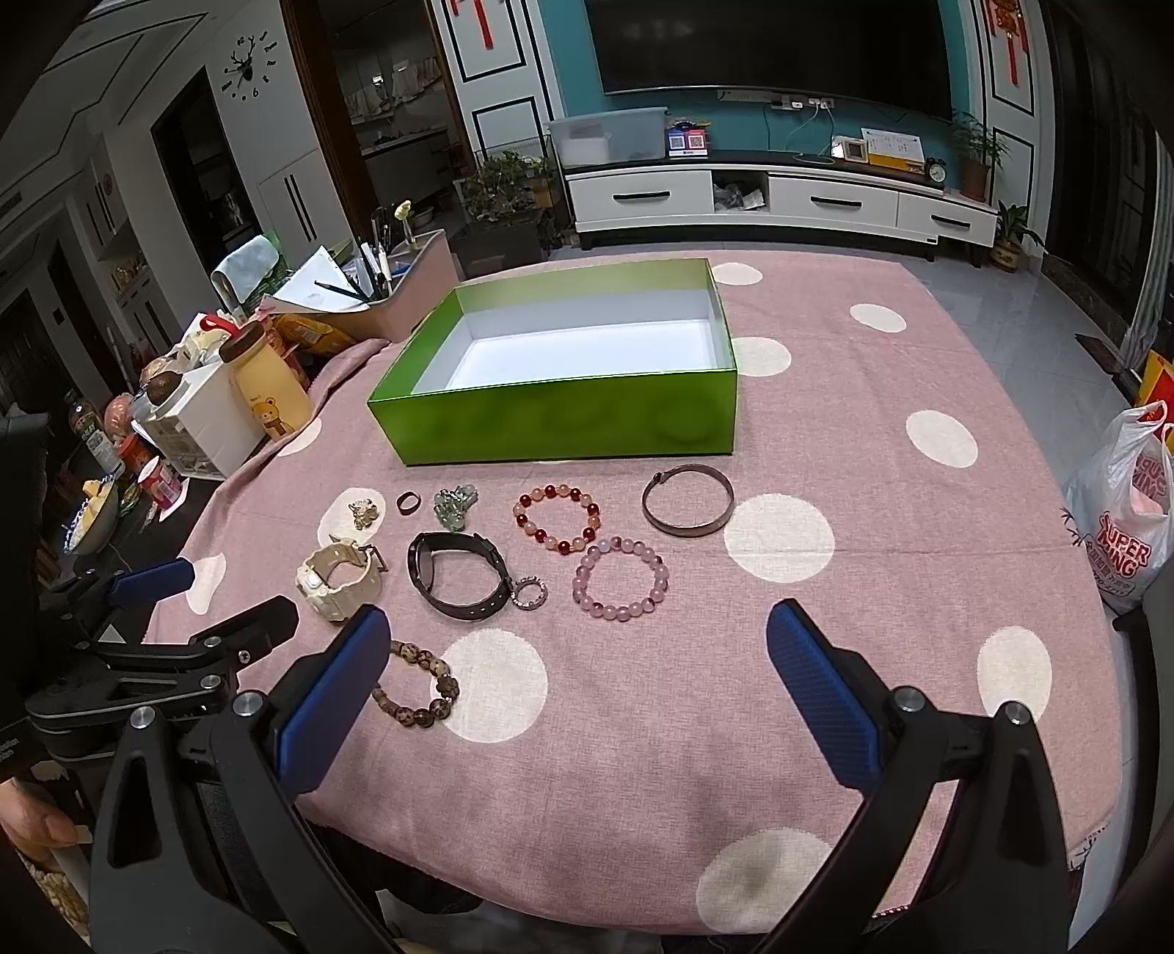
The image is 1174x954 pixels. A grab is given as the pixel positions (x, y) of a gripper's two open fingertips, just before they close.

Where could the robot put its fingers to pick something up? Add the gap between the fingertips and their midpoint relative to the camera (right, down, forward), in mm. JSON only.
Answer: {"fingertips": [[415, 614], [510, 542]], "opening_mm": 79, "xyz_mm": [-75, 66, 278]}

